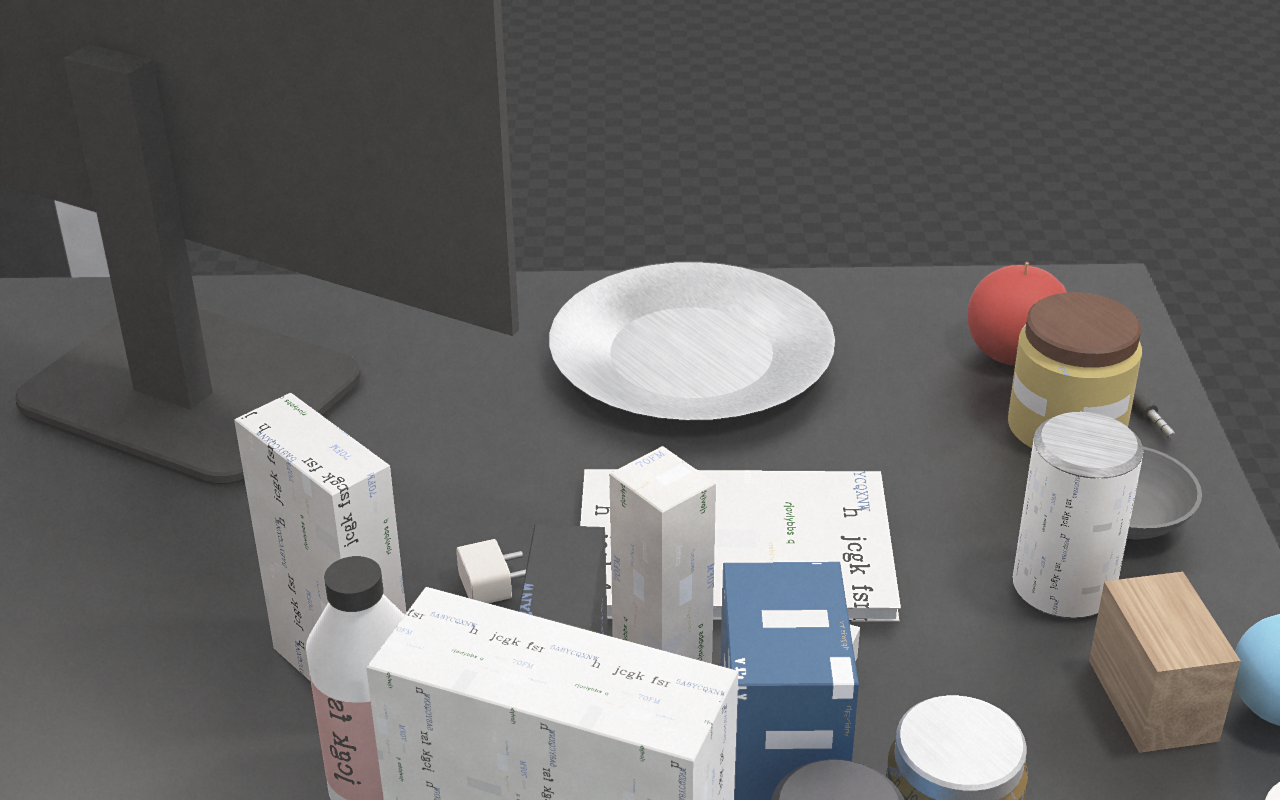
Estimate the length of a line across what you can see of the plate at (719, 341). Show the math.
Real size ≈ 22.0 cm
Edge pixels: (549, 341), (834, 341)
Apparent size = 834 − 549 = 285 px
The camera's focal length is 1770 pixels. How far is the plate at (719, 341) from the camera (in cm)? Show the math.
Depth = focal length × real size ÷ apparent size = 1770 × 22.0 ÷ 285 = 136.6 cm
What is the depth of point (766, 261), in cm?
326.8
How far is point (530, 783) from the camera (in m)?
0.81
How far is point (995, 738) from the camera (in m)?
0.90
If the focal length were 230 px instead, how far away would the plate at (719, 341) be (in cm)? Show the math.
Depth = focal length × real size ÷ apparent size = 230 × 22.0 ÷ 285 = 17.8 cm
